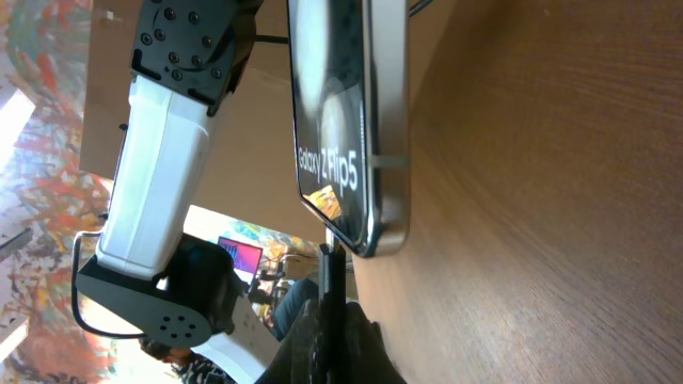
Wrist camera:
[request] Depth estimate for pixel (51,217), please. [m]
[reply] 2.235 m.
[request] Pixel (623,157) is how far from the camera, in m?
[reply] 0.288 m.
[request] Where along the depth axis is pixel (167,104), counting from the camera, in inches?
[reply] 9.2 in.
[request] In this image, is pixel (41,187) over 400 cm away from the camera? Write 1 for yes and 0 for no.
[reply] 0
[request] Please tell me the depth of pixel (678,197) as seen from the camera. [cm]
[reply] 24.2 cm.
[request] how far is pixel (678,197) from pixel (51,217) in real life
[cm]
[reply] 290.7 cm.
